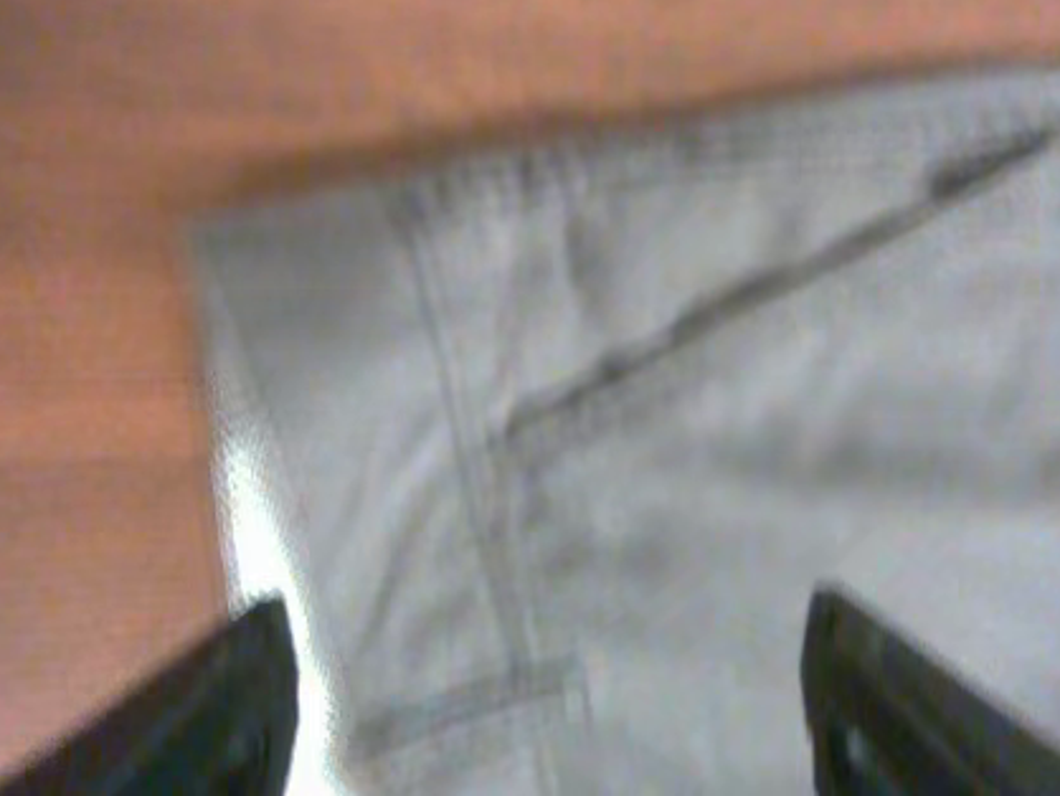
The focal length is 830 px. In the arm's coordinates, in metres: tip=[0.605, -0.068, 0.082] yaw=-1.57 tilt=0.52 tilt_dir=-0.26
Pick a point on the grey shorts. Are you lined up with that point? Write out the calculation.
Grey shorts: at (904, 340)
Where the gripper would land: (489, 511)
Error right in the image ≈ 0.099 m
Error up in the image ≈ 0.040 m
Image right, in the arm's axes = (cos(yaw), sin(yaw)) = (cos(-1.57), sin(-1.57)) = (0.001, -1.000)
Image up, in the arm's axes = (-sin(yaw), cos(yaw)) = (1.000, 0.001)
Move = error right · image right + error up · image up = 0.099 · (0.001, -1.000) + 0.040 · (1.000, 0.001) = (0.040, -0.099) m
Target = tip + move = (0.605, -0.068) + (0.040, -0.099) = (0.645, -0.167) m
Length of the move = √(0.040² + (-0.099)²) = 0.107 m
Lined up (within 0.02 m)? 0.107 ≥ 0.02, so no
